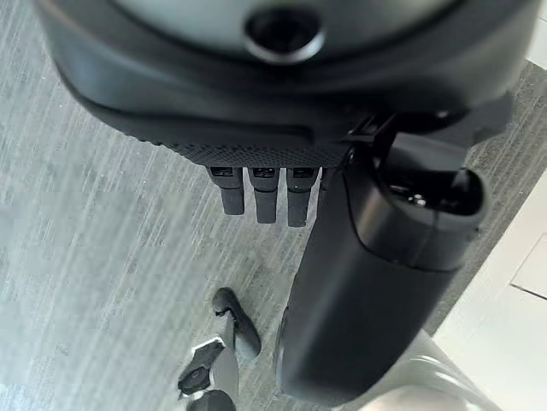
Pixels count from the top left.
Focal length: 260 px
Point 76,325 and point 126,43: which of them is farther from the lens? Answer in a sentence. I'd go with point 76,325.
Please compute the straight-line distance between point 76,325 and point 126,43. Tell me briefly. 0.888 m
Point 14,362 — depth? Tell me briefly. About 0.716 m from the camera.
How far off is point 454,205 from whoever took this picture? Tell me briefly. Depth: 0.066 m.
